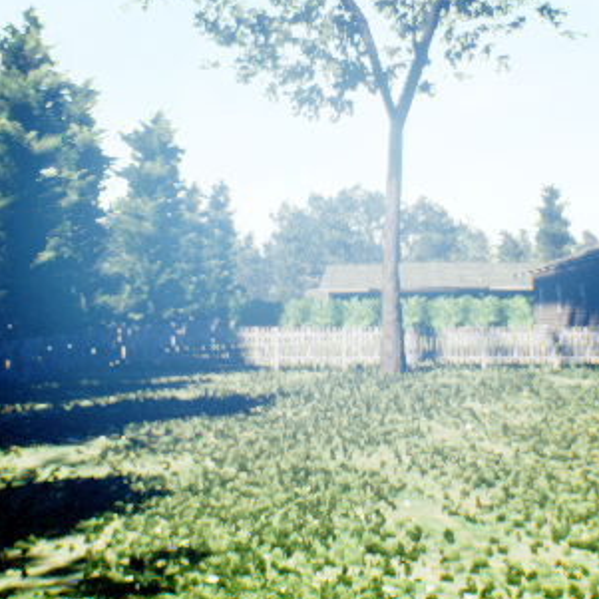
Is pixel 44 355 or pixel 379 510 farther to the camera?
pixel 44 355

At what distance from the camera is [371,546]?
6.22 metres

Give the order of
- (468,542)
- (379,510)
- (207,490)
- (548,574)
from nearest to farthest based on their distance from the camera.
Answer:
1. (548,574)
2. (468,542)
3. (379,510)
4. (207,490)

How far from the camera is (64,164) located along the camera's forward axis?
27.8 m

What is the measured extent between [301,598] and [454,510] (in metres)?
2.48

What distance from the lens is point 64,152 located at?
92.5 feet

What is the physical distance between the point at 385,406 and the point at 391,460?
15.6ft

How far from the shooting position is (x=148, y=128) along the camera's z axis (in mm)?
38037

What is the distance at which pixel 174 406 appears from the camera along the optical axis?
14.9 metres

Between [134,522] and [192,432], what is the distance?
469cm

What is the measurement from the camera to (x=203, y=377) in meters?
21.2

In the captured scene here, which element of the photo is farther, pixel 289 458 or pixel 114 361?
pixel 114 361

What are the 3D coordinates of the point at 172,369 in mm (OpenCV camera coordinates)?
(-4439, 2184, 24082)

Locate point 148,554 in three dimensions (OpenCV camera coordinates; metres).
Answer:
(-1.30, 2.13, 6.33)

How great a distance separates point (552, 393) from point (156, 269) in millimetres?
26155

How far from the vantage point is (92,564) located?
6077 mm

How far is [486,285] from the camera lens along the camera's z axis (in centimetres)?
4988

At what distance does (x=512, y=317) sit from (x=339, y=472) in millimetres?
41277

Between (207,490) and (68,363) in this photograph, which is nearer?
(207,490)

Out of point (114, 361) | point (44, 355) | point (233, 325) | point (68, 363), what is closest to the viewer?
point (44, 355)

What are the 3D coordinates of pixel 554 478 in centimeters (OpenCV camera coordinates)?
(321, 215, 840)

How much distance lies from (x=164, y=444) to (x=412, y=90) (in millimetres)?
15585

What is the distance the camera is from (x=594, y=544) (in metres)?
6.06
